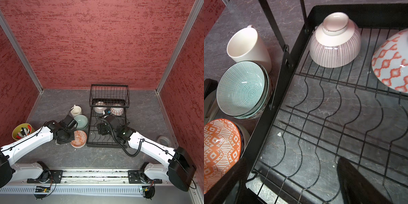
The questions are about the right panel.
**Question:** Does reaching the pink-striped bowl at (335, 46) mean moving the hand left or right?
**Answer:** Right!

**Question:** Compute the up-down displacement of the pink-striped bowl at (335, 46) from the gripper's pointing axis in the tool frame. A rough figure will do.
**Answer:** Around 73 millimeters up, I think.

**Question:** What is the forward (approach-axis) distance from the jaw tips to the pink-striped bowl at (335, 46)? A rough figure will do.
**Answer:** The pink-striped bowl at (335, 46): 185 millimeters.

